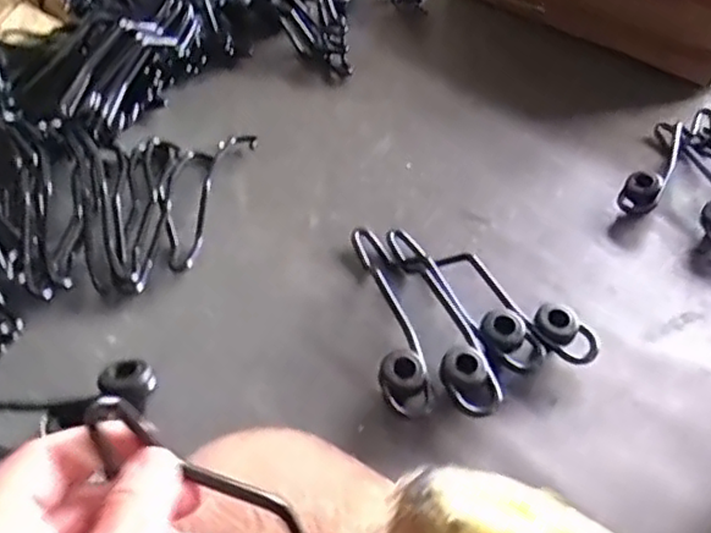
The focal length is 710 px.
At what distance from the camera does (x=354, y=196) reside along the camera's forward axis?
0.675m

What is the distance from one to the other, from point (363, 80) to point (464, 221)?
10.36 inches

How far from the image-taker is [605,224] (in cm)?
64.7

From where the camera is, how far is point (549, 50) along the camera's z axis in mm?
982

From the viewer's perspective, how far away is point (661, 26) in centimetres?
81.6

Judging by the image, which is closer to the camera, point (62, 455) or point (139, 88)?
point (62, 455)

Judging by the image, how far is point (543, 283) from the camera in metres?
0.589

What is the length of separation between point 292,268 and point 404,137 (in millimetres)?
214

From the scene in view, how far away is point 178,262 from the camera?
594mm

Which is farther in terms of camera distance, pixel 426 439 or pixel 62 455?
pixel 426 439

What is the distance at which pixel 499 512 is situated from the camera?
0.250 meters

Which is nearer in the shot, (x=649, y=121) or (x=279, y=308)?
(x=279, y=308)

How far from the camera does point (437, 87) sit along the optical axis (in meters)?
0.795

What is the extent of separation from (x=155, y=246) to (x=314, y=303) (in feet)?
0.501

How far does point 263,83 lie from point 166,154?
18.5cm

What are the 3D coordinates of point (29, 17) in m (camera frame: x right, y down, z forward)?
(-0.826, -0.631, 1.822)

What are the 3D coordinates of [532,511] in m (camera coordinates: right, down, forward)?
(0.064, 0.088, 0.253)

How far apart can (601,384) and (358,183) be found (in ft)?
0.998

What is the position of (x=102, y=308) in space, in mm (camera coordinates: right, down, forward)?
(-204, 34, 575)

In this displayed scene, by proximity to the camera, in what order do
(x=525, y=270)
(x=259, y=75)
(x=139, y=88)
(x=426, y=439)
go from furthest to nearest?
(x=259, y=75) → (x=139, y=88) → (x=525, y=270) → (x=426, y=439)

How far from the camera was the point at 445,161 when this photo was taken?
70.4 cm

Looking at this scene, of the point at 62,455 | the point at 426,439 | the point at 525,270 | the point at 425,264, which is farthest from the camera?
the point at 525,270

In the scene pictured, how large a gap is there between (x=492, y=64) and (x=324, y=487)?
0.797m
